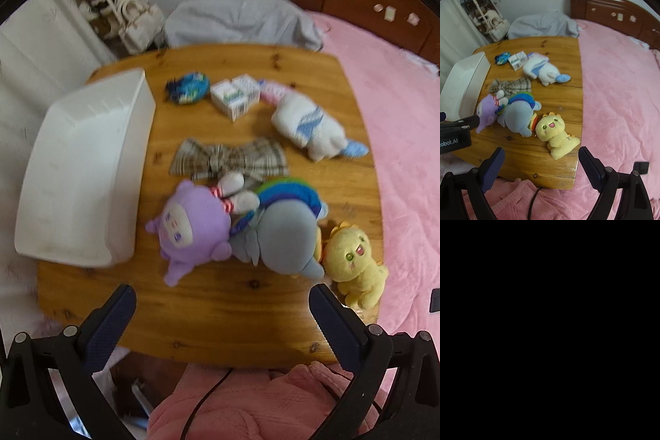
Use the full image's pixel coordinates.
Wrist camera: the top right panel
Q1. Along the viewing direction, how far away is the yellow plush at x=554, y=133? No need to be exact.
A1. approximately 25 centimetres

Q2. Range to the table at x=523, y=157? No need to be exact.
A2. approximately 27 centimetres

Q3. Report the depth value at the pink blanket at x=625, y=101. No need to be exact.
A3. approximately 53 centimetres

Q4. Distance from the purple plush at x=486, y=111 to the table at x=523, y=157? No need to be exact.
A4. approximately 17 centimetres

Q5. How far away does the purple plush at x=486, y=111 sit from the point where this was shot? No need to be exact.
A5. approximately 26 centimetres

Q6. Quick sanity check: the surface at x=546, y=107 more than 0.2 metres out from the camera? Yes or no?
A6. yes

